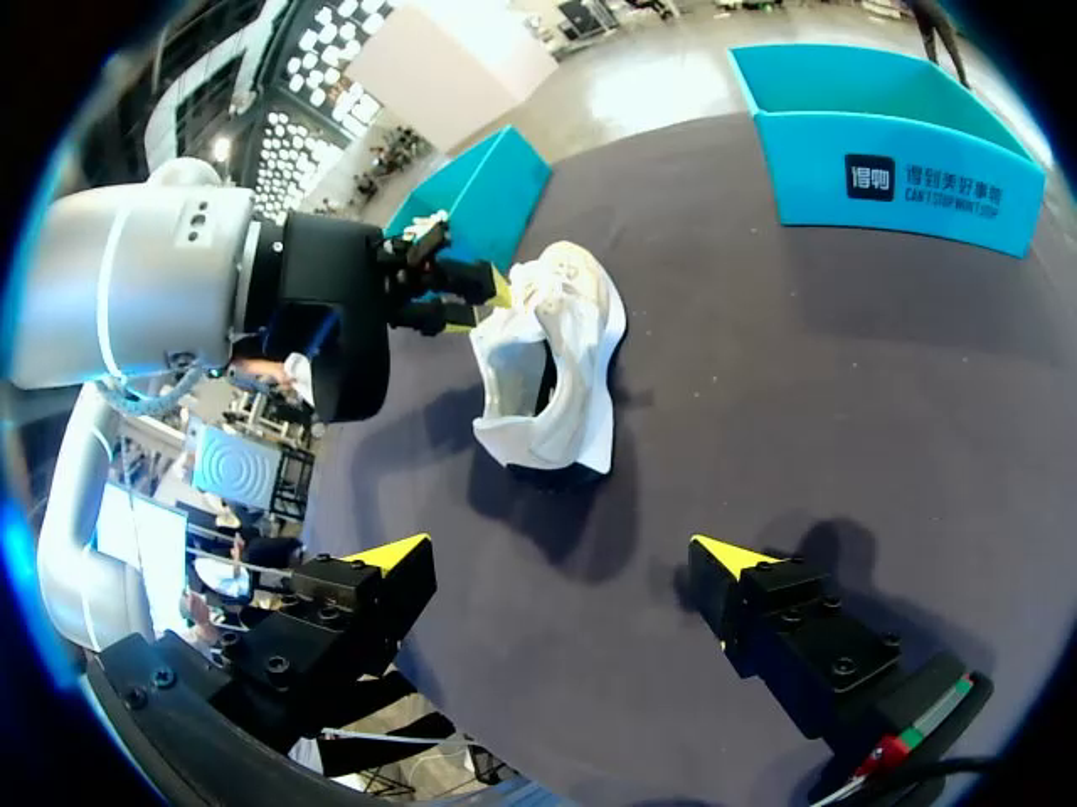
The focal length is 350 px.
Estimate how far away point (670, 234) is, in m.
0.377
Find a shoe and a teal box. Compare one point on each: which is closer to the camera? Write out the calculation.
Shoe: at (562, 394), depth ≈ 28.4 cm
Teal box: at (492, 189), depth ≈ 49.2 cm
Compare the depths: 28.4 < 49.2
Answer: shoe
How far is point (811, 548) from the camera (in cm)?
19.9
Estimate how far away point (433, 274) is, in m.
0.190
